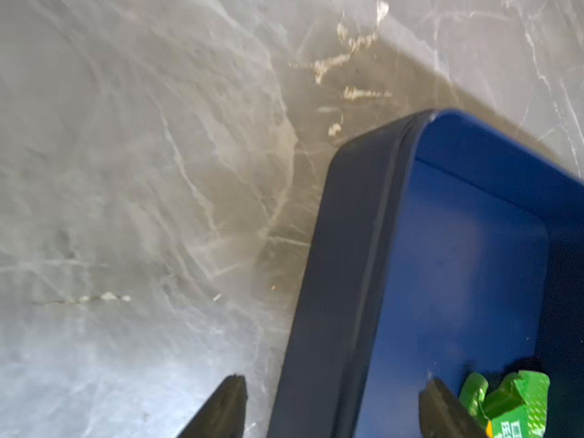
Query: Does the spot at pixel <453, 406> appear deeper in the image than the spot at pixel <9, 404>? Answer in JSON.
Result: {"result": false}
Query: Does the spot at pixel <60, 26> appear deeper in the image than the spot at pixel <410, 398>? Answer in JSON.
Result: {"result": false}
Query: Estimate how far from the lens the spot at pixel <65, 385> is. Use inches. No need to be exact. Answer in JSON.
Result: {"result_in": 5}
